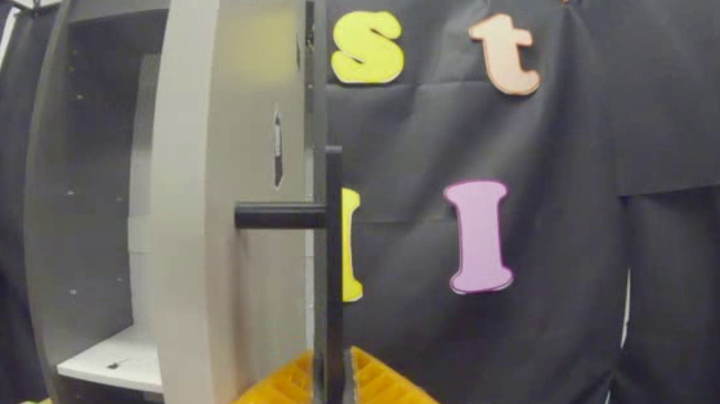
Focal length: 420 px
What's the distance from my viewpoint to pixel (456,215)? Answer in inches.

The camera is 38.4 in from pixel (456,215).

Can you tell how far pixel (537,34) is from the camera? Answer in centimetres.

Around 104.3 cm.

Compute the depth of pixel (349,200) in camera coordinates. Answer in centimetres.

Pixel (349,200) sits about 98.5 cm away.

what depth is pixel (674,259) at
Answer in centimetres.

Roughly 77.2 cm.

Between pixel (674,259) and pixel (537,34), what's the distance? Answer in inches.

31.1 in or so.

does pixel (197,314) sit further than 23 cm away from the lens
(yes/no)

no

